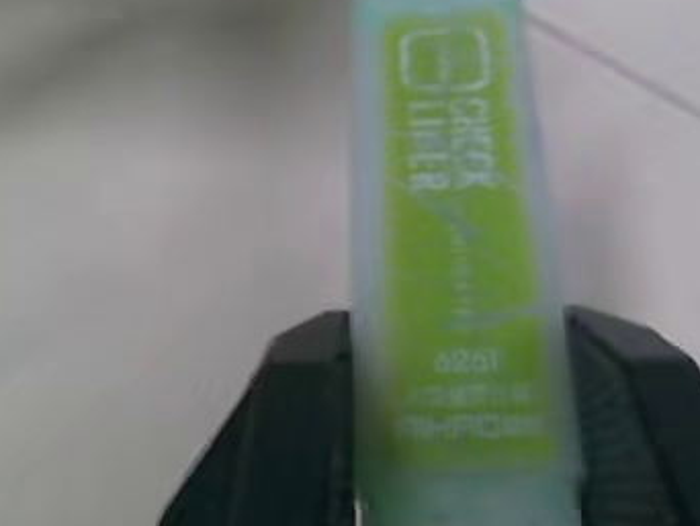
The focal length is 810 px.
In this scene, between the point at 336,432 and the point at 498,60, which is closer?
the point at 336,432

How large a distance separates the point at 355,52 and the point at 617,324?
5.0 cm

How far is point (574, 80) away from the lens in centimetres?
26.9

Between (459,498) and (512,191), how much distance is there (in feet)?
0.115

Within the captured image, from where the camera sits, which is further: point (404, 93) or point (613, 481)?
point (404, 93)

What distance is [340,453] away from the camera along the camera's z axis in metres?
0.070

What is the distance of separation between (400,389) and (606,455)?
0.071 feet

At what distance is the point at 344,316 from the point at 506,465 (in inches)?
0.97

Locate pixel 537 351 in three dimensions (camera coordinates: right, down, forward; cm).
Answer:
(2.0, 0.9, 8.4)

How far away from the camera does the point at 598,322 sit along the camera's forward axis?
85 mm

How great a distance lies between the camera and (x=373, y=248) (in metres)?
0.091

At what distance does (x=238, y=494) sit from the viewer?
6.5 cm

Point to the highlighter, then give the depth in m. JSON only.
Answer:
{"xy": [455, 281], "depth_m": 0.088}

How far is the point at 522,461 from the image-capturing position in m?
0.079

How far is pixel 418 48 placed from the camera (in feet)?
0.338

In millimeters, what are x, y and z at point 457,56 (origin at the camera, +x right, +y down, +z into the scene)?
(14, -26, 102)

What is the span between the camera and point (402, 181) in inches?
3.71

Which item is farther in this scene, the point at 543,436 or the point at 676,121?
the point at 676,121
